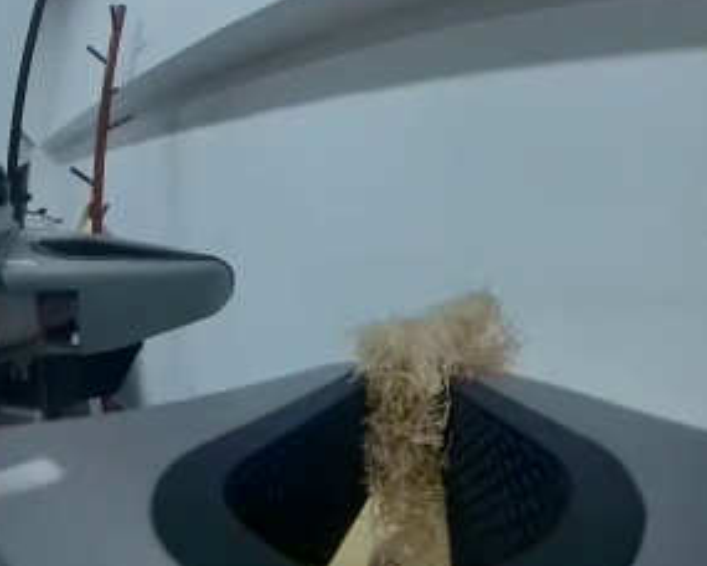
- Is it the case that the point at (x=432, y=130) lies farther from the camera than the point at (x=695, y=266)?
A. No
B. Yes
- B. Yes
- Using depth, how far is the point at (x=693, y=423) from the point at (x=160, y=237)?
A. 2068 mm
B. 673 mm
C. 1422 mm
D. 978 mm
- C. 1422 mm
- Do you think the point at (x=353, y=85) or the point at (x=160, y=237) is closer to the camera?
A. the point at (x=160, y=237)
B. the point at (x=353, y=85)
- B. the point at (x=353, y=85)
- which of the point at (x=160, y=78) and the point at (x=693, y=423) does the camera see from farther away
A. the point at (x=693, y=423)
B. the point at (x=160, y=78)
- B. the point at (x=160, y=78)
